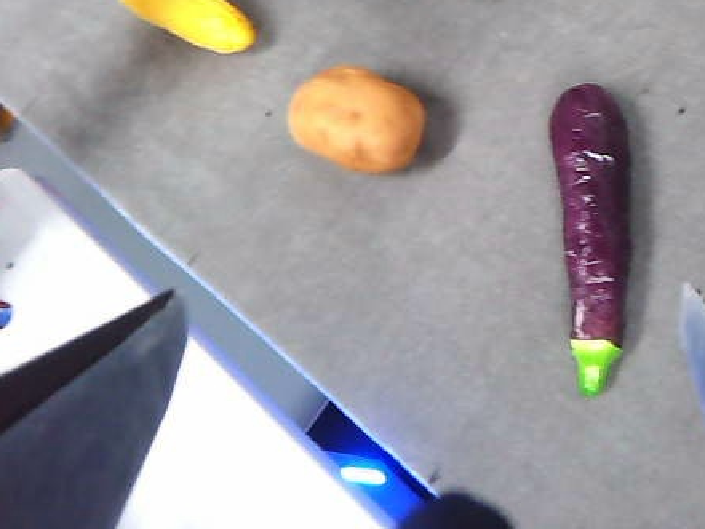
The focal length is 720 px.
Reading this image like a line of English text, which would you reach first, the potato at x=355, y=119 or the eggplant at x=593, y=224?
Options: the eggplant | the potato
the potato
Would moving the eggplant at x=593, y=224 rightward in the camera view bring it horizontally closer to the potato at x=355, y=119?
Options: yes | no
no
